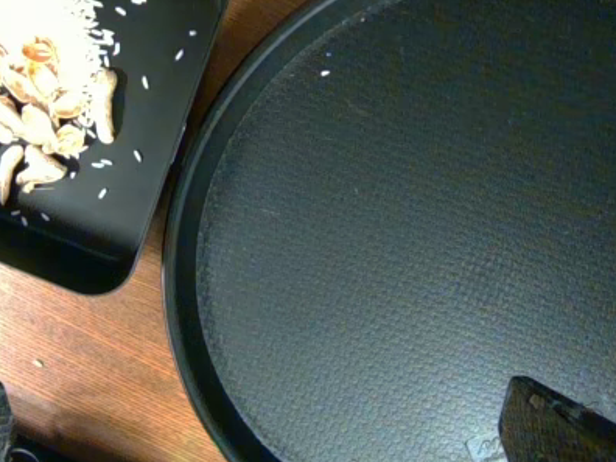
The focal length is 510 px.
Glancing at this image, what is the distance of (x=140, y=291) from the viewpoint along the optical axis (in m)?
0.30

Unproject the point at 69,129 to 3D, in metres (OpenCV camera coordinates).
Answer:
(-0.136, -0.058, 0.276)

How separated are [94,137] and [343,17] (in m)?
0.15

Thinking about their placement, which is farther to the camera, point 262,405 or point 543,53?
point 262,405

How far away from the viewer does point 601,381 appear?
31.6cm

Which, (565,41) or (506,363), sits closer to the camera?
(565,41)

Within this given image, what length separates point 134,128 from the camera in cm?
28.1

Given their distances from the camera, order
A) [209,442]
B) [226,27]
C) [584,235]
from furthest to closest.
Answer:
[209,442] → [584,235] → [226,27]

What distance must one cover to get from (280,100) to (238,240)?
3.26 inches

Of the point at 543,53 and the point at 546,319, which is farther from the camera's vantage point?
the point at 546,319

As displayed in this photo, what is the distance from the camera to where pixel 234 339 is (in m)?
0.30

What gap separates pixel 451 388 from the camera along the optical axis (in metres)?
0.32

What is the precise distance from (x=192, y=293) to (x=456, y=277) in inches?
6.07

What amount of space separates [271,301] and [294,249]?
3.4 centimetres

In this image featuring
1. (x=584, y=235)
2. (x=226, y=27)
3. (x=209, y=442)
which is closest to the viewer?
(x=226, y=27)

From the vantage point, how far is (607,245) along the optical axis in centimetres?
30.1

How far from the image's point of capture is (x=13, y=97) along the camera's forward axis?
0.27 m

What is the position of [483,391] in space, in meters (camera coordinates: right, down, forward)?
(0.105, 0.097, 0.316)

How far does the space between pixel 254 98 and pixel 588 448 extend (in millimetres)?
231

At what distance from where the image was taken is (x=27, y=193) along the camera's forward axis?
0.936ft

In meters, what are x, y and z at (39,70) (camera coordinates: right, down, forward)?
(-0.149, -0.089, 0.266)

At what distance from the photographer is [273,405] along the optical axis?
314 mm

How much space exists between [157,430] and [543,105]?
0.30m
